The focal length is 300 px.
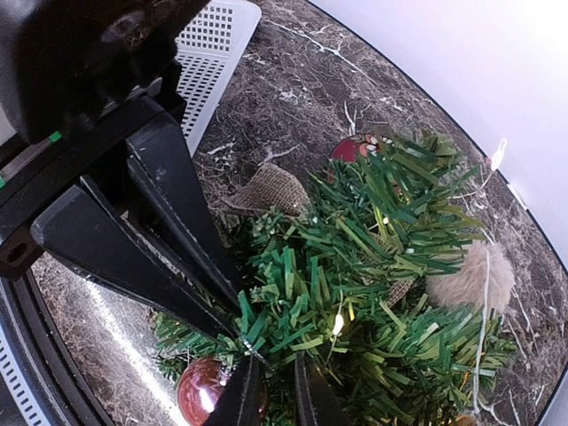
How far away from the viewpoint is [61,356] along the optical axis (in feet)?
0.923

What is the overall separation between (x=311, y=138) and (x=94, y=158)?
1.243ft

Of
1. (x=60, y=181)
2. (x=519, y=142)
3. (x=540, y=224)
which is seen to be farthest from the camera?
(x=540, y=224)

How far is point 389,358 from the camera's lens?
104 millimetres

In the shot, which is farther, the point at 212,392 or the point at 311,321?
the point at 212,392

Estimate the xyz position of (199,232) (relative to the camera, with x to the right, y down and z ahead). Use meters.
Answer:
(-0.025, 0.006, 0.097)

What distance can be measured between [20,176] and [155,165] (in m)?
0.043

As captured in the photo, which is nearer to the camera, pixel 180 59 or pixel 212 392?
pixel 212 392

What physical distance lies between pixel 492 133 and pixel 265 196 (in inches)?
20.49

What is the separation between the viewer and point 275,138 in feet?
1.390

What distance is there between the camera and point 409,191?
0.263ft

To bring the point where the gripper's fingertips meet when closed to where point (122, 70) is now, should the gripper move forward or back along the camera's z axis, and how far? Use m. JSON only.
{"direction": "back", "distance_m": 0.049}

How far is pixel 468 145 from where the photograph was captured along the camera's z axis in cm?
46.7

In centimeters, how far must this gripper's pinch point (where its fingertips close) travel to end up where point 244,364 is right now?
1.6

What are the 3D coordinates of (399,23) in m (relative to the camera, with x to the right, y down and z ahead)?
(0.239, -0.367, 0.475)

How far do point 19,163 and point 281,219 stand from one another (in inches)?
3.86

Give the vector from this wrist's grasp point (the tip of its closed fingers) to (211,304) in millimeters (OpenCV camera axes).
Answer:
(-23, -19, 11)

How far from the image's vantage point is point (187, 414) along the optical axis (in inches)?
4.77

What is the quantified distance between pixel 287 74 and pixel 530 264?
0.539 metres

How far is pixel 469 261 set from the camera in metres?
0.137

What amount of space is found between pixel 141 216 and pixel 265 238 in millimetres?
50

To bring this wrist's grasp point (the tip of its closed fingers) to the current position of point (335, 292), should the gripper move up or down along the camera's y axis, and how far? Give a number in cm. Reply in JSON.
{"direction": "up", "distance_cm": 2.5}

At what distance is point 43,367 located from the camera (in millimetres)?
269

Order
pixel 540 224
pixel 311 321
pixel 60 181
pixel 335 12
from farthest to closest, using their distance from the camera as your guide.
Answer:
1. pixel 335 12
2. pixel 540 224
3. pixel 311 321
4. pixel 60 181

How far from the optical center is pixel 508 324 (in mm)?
355

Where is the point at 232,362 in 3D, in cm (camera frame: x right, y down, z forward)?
(-1.4, 4.9, 9.1)
